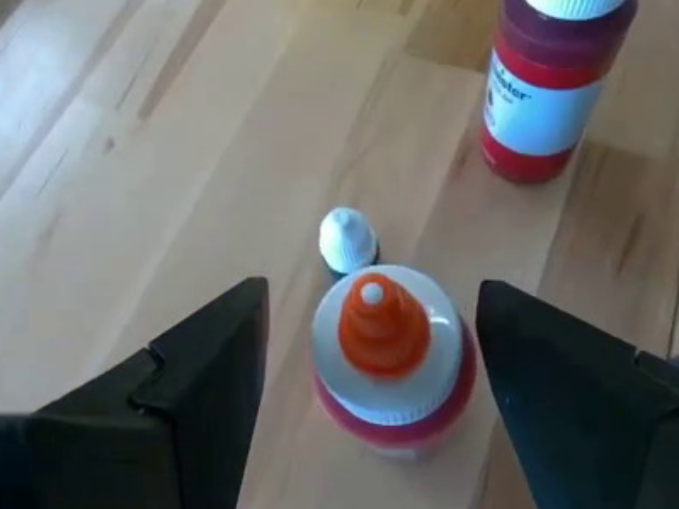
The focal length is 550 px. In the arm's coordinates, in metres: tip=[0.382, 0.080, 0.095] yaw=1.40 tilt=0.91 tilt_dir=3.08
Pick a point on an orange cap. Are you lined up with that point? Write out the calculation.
Orange cap: at (376, 348)
Where the gripper would land if it went straight down: (383, 309)
Error right in the picture ≈ -0.002 m
Error up in the picture ≈ -0.008 m
Picture right, in the arm's axes = (cos(yaw), sin(yaw)) = (cos(1.40), sin(1.40)) = (0.170, 0.985)
Picture up, in the arm's axes = (-sin(yaw), cos(yaw)) = (-0.985, 0.170)
Move = error right * picture right + error up * picture up = -0.002 * (0.170, 0.985) + (-0.008) * (-0.985, 0.170) = (0.008, -0.003) m
New position = tip + move = (0.382, 0.080) + (0.008, -0.003) = (0.390, 0.077) m
Length of the move = sqrt(0.008^2 + (-0.003)^2) = 0.009 m
Lined up (within 0.02 m)? 0.009 < 0.02, so yes
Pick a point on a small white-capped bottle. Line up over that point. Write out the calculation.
Small white-capped bottle: at (346, 235)
Where the gripper would land if it went straight down: (383, 309)
Error right in the picture ≈ -0.013 m
Error up in the picture ≈ 0.043 m
Picture right, in the arm's axes = (cos(yaw), sin(yaw)) = (cos(1.40), sin(1.40)) = (0.170, 0.985)
Picture up, in the arm's axes = (-sin(yaw), cos(yaw)) = (-0.985, 0.170)
Move = error right * picture right + error up * picture up = -0.013 * (0.170, 0.985) + 0.043 * (-0.985, 0.170) = (-0.045, -0.005) m
New position = tip + move = (0.382, 0.080) + (-0.045, -0.005) = (0.337, 0.075) m
Length of the move = sqrt((-0.045)^2 + (-0.005)^2) = 0.045 m
Lined up already (within 0.02 m)? 0.045 >= 0.02, so no
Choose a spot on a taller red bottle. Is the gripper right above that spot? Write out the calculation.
Taller red bottle: at (552, 50)
Where the gripper would land if it went straight down: (383, 309)
Error right in the picture ≈ 0.048 m
Error up in the picture ≈ 0.072 m
Picture right, in the arm's axes = (cos(yaw), sin(yaw)) = (cos(1.40), sin(1.40)) = (0.170, 0.985)
Picture up, in the arm's axes = (-sin(yaw), cos(yaw)) = (-0.985, 0.170)
Move = error right * picture right + error up * picture up = 0.048 * (0.170, 0.985) + 0.072 * (-0.985, 0.170) = (-0.063, 0.060) m
New position = tip + move = (0.382, 0.080) + (-0.063, 0.060) = (0.319, 0.140) m
Length of the move = sqrt((-0.063)^2 + 0.060^2) = 0.087 m
Lined up (within 0.02 m)? 0.087 >= 0.02, so no
